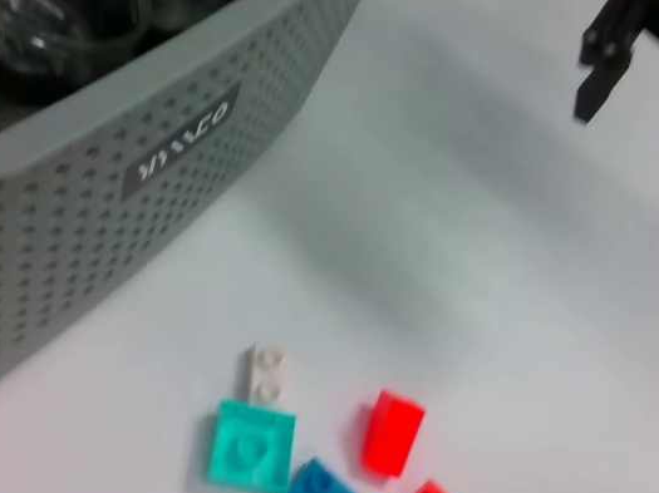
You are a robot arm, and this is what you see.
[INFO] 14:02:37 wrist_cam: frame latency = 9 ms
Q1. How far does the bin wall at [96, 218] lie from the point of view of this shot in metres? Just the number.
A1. 0.239

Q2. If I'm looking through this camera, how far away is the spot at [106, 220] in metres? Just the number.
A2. 0.246

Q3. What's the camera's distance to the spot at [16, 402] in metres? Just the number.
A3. 0.290

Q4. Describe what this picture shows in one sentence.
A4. A grey perforated basket sits on a pale surface near a few small colourful toy bricks, with a dark gripper tip at the upper right.

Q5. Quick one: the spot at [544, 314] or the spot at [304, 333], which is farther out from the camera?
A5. spot at [544, 314]

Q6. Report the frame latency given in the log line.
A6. 9 ms

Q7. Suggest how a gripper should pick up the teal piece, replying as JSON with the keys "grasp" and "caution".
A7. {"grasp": "Close the jaws gently on two opposite sides of the piece and lift straight up.", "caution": "Avoid bumping the small pieces right next to it."}

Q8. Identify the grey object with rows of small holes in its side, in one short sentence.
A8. It is a plastic storage basket.

